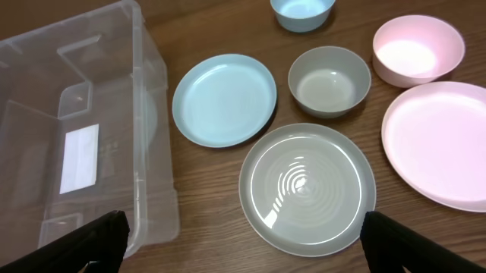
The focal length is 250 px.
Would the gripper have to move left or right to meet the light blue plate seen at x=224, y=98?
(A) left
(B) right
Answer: (A)
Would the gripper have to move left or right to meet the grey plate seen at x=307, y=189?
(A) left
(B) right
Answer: (B)
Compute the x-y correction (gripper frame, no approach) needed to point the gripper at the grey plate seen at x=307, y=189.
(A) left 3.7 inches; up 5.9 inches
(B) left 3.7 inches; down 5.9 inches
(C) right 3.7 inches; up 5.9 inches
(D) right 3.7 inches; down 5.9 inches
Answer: (D)
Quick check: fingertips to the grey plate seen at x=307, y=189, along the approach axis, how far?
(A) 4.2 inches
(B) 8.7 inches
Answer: (B)
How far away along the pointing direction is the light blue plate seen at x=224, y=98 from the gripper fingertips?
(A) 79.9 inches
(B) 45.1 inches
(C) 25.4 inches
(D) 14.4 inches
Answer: (D)
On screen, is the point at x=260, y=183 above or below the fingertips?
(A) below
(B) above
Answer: (B)
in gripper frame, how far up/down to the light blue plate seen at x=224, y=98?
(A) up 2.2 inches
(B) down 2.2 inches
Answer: (B)
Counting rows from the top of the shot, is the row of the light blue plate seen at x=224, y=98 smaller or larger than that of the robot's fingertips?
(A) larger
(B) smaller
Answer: (B)
